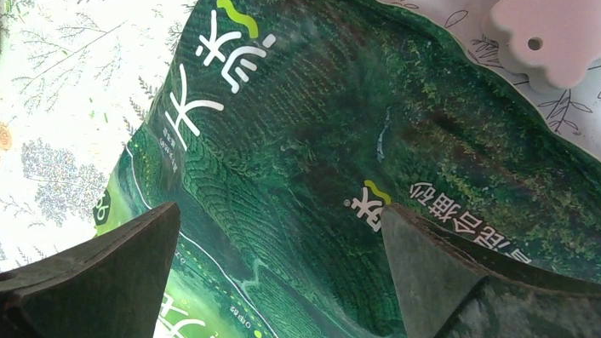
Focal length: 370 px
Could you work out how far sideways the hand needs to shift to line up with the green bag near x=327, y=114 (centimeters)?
right by 1.9 centimetres
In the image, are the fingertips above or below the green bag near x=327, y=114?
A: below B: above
A
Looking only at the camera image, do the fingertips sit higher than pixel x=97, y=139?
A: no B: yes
A
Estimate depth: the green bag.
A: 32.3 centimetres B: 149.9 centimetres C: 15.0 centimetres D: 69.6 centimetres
C
